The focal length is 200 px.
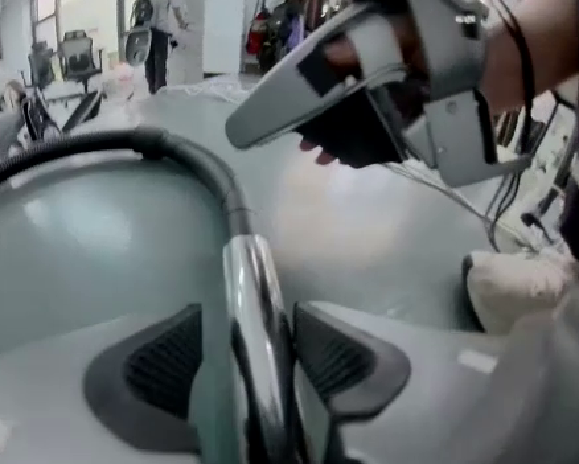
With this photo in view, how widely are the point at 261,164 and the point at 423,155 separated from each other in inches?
9.18

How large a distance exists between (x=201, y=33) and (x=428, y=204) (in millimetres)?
3126

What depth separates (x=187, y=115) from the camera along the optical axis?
0.40m

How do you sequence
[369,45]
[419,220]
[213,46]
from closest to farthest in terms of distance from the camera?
[369,45], [419,220], [213,46]

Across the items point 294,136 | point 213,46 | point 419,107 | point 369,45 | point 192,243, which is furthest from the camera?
point 213,46

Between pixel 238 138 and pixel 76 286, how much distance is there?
17.1cm

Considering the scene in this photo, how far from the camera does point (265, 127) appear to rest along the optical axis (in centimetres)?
10.4

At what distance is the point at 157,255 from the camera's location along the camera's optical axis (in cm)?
14.6

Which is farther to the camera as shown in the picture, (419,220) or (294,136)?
(294,136)

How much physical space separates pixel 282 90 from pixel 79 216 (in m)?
0.23

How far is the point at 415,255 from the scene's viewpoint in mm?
232

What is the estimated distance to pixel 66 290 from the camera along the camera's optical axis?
9.5cm

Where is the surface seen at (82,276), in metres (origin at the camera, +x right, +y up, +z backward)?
(-0.162, -0.043, -0.107)

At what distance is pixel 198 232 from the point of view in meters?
0.17

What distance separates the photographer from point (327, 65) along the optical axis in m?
0.08

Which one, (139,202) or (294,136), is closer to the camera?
(139,202)

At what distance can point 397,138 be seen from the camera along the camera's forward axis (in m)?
0.13

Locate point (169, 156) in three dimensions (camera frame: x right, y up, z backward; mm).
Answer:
(-159, 101, -224)

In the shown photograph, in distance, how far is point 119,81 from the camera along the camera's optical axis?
1927 millimetres

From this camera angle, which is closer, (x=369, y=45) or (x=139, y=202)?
(x=369, y=45)

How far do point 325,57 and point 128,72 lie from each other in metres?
3.98

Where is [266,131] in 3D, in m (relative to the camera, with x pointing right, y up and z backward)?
(-0.012, 0.057, -0.105)

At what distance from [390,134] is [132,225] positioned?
23.5cm
